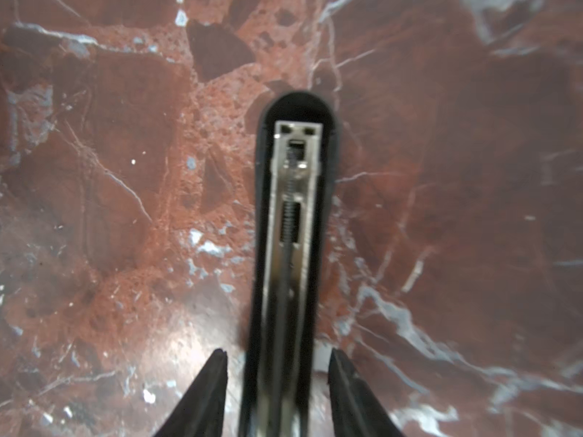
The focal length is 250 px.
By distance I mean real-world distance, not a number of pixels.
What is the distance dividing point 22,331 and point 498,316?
21.4 centimetres

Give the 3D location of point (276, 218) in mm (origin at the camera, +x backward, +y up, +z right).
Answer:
(-102, 0, -7)

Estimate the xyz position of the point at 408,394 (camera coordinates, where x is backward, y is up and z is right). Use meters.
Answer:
(-0.106, -0.069, 0.048)

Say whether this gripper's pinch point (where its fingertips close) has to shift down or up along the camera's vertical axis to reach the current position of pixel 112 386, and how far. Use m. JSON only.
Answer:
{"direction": "down", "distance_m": 0.023}

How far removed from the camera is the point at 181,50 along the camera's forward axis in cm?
10.5

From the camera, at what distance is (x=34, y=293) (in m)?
0.110

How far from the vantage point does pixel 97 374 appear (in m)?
0.110

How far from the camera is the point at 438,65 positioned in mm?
103

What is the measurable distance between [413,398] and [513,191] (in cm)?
8.8

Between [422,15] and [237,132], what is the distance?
86mm

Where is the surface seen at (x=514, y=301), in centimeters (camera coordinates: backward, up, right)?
(-10.4, -3.1, 8.8)

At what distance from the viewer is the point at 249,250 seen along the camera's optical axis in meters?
0.106

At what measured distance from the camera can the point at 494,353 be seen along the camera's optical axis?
0.104m

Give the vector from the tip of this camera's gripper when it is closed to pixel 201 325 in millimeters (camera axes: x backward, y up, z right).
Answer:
(-14, 6, -33)

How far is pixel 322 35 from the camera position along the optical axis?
0.104m

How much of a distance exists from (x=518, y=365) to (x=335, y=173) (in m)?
0.102

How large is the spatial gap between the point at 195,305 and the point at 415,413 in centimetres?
10.2

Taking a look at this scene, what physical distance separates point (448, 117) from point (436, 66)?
2.0 cm

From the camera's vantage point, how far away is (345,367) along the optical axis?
0.265 ft

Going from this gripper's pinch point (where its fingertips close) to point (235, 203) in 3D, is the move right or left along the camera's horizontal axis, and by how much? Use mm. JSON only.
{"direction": "left", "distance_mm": 17}

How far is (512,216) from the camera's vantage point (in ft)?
0.338

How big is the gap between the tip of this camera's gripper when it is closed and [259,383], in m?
0.021
